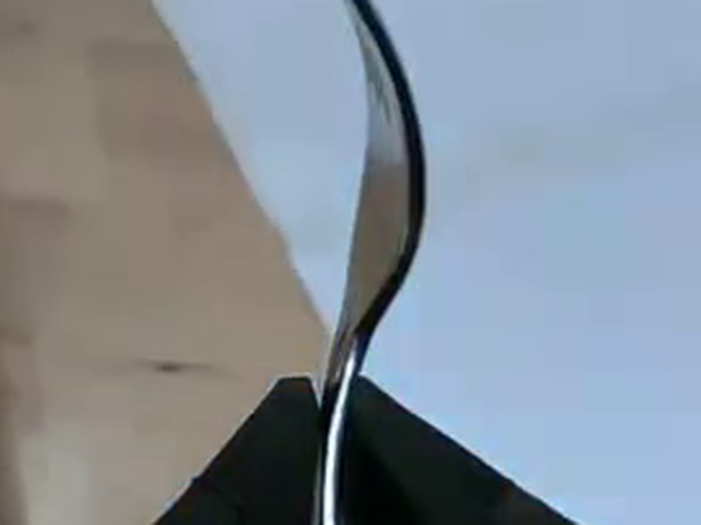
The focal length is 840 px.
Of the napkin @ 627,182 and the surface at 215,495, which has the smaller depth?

surface at 215,495

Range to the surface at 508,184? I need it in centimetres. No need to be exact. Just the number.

20

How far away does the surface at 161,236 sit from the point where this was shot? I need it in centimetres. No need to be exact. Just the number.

23

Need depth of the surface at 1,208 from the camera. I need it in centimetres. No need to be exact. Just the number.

24

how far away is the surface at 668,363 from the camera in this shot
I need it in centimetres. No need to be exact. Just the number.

21

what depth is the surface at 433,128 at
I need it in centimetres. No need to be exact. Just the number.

20

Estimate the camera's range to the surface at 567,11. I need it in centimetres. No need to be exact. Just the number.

18

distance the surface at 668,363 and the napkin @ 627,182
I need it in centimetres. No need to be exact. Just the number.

4

